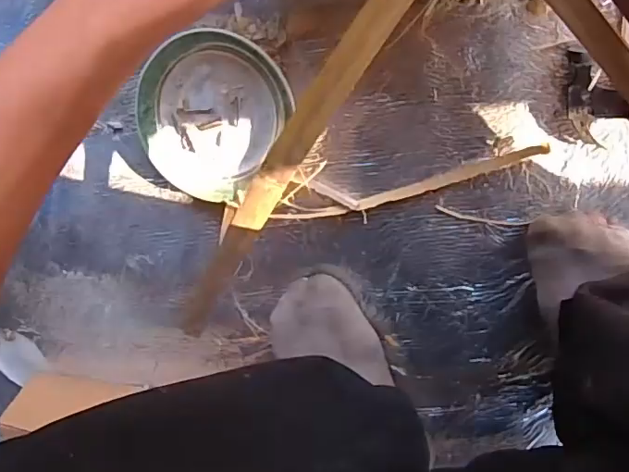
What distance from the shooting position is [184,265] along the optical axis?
51.2 cm

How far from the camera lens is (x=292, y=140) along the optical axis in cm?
34.3

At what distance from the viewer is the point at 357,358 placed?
0.476m

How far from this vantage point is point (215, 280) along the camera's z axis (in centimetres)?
42.8

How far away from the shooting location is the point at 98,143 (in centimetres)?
48.3

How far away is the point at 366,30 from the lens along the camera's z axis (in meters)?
0.296

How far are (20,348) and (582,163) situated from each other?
655mm

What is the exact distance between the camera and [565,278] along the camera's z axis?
0.400 meters

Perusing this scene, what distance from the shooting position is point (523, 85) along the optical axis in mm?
373

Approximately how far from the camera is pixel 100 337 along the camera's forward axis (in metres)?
0.574

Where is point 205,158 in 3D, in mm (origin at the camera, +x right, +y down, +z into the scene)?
(-89, -61, 453)

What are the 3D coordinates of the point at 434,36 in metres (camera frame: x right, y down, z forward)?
(0.080, -0.138, 0.369)

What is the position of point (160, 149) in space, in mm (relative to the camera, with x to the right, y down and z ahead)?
(-129, -69, 457)
